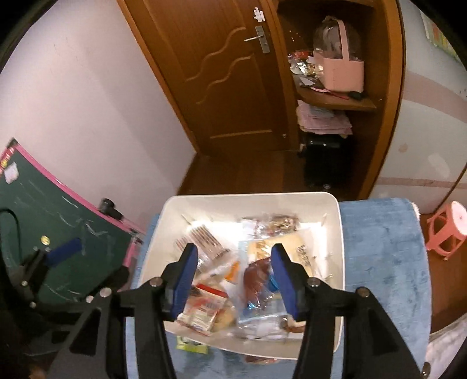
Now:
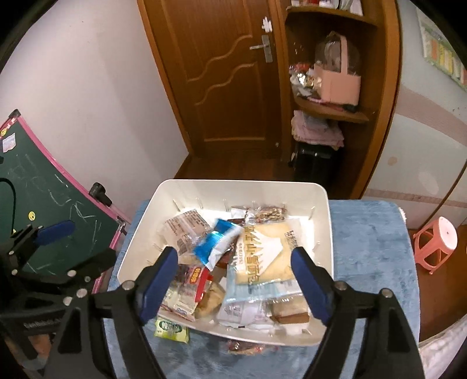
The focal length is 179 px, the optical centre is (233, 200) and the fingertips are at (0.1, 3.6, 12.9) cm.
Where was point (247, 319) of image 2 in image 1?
[262, 332]
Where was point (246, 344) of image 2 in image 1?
[261, 358]
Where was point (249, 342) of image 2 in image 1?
[263, 357]
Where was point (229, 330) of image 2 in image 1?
[245, 341]
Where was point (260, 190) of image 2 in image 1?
[270, 201]
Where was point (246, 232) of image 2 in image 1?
[257, 249]
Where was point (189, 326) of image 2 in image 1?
[205, 341]
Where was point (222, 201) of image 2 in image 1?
[232, 213]
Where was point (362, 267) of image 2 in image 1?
[375, 272]
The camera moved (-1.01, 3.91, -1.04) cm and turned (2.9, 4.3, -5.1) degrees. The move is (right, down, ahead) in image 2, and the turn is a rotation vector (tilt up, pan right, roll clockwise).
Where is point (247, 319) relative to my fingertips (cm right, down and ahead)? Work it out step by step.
Same point in image 1: (262, 332)
Lens distortion: too large to triangulate
Depth ~ 20.4 cm
Right of the camera ~ 1.8 cm
Down from the camera ~ 16.2 cm
Offset = (right, down, depth) - fingertips = (1.8, 16.2, 20.4) - (0.1, 3.6, 12.9) = (1.7, 12.6, 7.5) cm
Between the fingers? no
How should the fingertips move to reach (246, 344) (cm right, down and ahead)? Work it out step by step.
Same point in image 1: (261, 358)
Lens distortion: too large to triangulate
Depth ~ 17.7 cm
Right of the camera ~ 1.7 cm
Down from the camera ~ 18.7 cm
Offset = (right, down, depth) - fingertips = (1.7, 18.7, 17.7) - (0.1, 3.6, 12.9) = (1.6, 15.1, 4.8) cm
Between the fingers? no
